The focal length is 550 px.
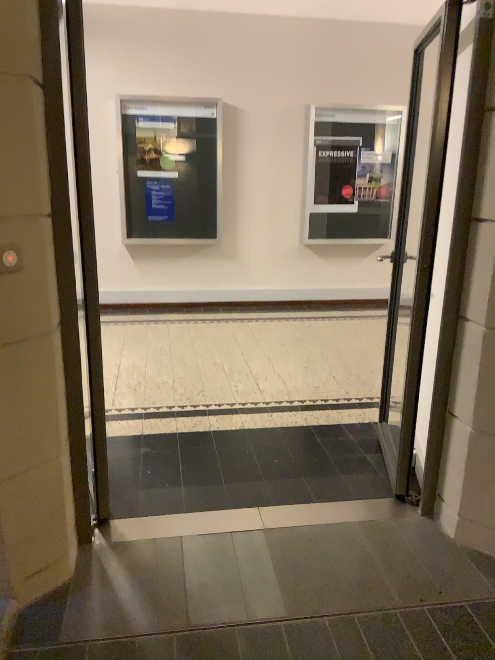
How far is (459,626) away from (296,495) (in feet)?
2.92

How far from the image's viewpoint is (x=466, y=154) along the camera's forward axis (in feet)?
6.68

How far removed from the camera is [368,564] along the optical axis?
6.93 ft

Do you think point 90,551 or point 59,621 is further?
point 90,551

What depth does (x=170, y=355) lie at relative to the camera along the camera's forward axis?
4.51 m

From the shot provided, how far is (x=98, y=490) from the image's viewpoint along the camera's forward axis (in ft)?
7.46

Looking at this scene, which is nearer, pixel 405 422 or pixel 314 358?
pixel 405 422

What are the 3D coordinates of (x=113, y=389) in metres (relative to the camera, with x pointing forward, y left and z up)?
(3.80, 0.92, -0.46)

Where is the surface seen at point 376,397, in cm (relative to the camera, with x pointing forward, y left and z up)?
(372, -88, -50)

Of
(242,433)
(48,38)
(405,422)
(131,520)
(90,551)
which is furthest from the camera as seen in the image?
(242,433)

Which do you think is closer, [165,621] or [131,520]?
[165,621]

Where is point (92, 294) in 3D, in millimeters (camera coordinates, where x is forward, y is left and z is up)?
(2090, 586, 110)

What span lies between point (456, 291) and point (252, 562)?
4.36ft

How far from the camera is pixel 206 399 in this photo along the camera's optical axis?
3639 mm

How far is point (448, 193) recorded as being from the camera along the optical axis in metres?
2.10

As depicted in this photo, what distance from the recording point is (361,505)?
2.48m

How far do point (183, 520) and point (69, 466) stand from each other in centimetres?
58

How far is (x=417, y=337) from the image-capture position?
239 centimetres

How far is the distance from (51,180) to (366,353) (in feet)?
11.0

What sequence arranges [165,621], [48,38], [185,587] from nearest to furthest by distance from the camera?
1. [48,38]
2. [165,621]
3. [185,587]

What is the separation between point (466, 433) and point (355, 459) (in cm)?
85

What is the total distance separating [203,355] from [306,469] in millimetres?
1874

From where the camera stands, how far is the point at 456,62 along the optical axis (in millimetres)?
2004
